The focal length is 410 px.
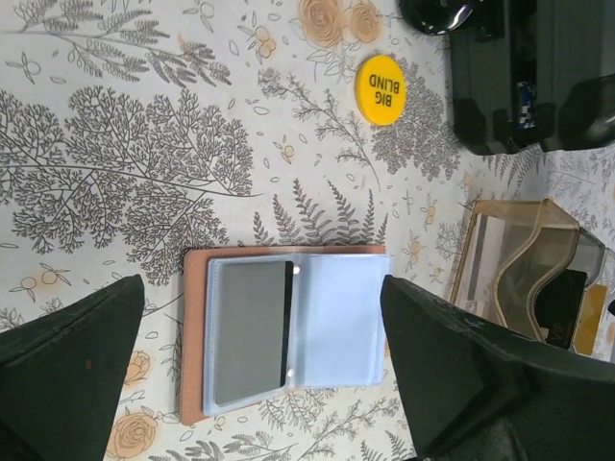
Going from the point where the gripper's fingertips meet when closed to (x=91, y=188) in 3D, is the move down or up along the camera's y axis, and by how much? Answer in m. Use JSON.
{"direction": "up", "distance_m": 0.041}

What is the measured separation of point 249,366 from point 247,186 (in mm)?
112

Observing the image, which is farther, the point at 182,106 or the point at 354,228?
the point at 354,228

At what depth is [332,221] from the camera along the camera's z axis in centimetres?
30.0

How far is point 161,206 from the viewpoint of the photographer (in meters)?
0.219

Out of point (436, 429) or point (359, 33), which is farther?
point (359, 33)

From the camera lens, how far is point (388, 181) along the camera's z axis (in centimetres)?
33.5

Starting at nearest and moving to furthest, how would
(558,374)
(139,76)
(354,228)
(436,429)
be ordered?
(558,374)
(436,429)
(139,76)
(354,228)

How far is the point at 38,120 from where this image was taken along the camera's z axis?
0.586 feet

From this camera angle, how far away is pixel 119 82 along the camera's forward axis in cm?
19.9

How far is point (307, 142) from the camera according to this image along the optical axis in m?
0.279

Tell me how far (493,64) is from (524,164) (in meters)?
0.175

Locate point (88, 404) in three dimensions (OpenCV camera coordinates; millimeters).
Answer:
(-55, 44, 98)

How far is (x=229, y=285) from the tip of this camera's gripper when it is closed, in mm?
101

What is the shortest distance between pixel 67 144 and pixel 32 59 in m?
0.039

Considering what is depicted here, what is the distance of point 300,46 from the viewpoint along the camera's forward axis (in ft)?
0.877

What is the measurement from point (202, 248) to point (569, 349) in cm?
41.9

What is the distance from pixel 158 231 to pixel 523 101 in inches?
11.34

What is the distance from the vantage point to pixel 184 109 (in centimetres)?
22.2

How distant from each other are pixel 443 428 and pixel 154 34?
0.215 m

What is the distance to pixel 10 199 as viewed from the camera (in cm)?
17.4

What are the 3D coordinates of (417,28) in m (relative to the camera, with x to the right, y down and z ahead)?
(0.083, -0.154, 0.322)

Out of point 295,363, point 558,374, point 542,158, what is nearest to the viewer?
point 558,374

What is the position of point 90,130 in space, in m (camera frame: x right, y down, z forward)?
(-0.106, -0.049, 0.193)

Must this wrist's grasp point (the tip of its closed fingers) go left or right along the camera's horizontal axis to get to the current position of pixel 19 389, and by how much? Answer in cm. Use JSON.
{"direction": "left", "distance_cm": 3.6}

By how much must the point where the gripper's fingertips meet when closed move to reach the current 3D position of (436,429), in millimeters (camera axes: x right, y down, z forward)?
(48, 29, -44)
